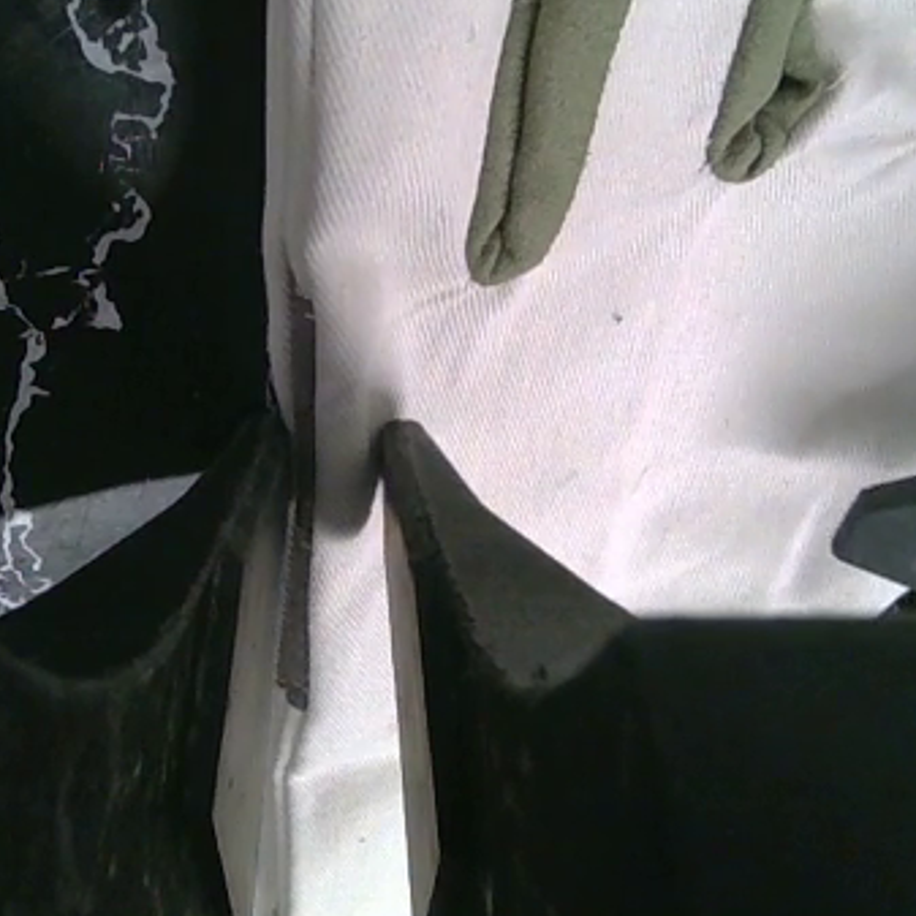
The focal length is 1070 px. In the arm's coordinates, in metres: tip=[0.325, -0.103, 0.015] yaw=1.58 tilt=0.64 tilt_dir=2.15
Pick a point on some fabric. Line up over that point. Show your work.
Fabric: pixel (670, 395)
Where the gripper would land: (332, 442)
Error right in the picture ≈ 0.057 m
Error up in the picture ≈ -0.007 m (measured in the arm's xy plane; from this camera angle, the point appears above the landing spot)
Picture right, in the arm's axes = (cos(yaw), sin(yaw)) = (cos(1.58), sin(1.58)) = (-0.009, 1.000)
Picture up, in the arm's axes = (-sin(yaw), cos(yaw)) = (-1.000, -0.009)
Move = error right × picture right + error up × picture up = 0.057 × (-0.009, 1.000) + (-0.007) × (-1.000, -0.009) = (0.006, 0.057) m
New position = tip + move = (0.325, -0.103) + (0.006, 0.057) = (0.331, -0.046) m
Distance to move = √(0.006² + 0.057²) = 0.057 m
Lined up to begin with (within 0.02 m)? 0.057 ≥ 0.02, so no
